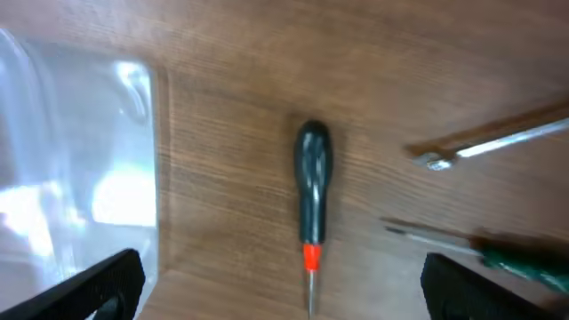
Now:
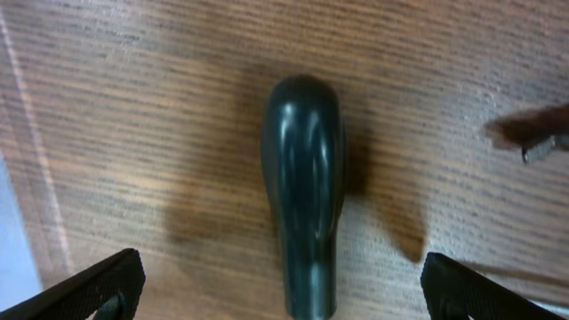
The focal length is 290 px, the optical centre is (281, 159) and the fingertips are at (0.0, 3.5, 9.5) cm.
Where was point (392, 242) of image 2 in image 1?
[356, 206]
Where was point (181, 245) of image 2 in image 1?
[240, 205]
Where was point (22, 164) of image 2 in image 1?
[160, 155]
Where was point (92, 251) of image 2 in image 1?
[188, 207]
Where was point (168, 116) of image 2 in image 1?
[244, 133]
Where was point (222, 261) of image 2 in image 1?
[263, 215]
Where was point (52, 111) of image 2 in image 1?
[184, 128]
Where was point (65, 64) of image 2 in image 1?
[197, 107]
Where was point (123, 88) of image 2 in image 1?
[224, 119]
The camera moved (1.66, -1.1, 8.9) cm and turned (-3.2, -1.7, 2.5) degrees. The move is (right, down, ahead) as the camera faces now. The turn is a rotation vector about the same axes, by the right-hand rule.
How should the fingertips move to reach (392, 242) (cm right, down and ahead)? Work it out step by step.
Match in image 1: (356, 206)
Lens distortion: small
Without the rotation = (356, 206) rotated by (3.2, 1.7, -2.5) degrees = (366, 186)
Disparity in y = 186 − 242 = -56 px
Pixels from centre = 186 − 159 = 27 px
Depth = (focal length × move down − pixels from centre × move ahead) ÷ disparity = (290 × (-1.1) − 27 × 8.9) ÷ (-56) = (-319 − 240.3) ÷ (-56) = -559.3 ÷ (-56) = 10.0 cm
Right of the camera = (x − centre x) × depth ÷ focal length = (392 − 281) × 10.0 ÷ 290 = 3.8 cm
Down from the camera = (y − centre y) × depth ÷ focal length = (242 − 159) × 10.0 ÷ 290 = 2.9 cm
Offset = (right, down, depth) − fingertips = (3.8, 2.9, 10.0) − (0.0, 3.5, 9.5) = (3.8, -0.6, 0.5) cm
Would the fingertips close on that exact spot? maybe
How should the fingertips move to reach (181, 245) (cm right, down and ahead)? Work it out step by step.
Match in image 1: (240, 205)
Lens distortion: small
Without the rotation = (240, 205) rotated by (3.2, 1.7, -2.5) degrees = (251, 190)
Disparity in x = 251 − 181 = 70 px
Pixels from centre = 251 − 281 = -30 px
Depth = (focal length × move right − pixels from centre × move ahead) ÷ disparity = (290 × 1.66 − (-30) × 8.9) ÷ 70 = (481.4 − (-267)) ÷ 70 = 748.4 ÷ 70 = 10.7 cm
Right of the camera = (x − centre x) × depth ÷ focal length = (181 − 281) × 10.7 ÷ 290 = -3.7 cm
Down from the camera = (y − centre y) × depth ÷ focal length = (245 − 159) × 10.7 ÷ 290 = 3.2 cm
Offset = (right, down, depth) − fingertips = (-3.7, 3.2, 10.7) − (0.0, 3.5, 9.5) = (-3.7, -0.3, 1.2) cm
Would the fingertips close on that exact spot? maybe
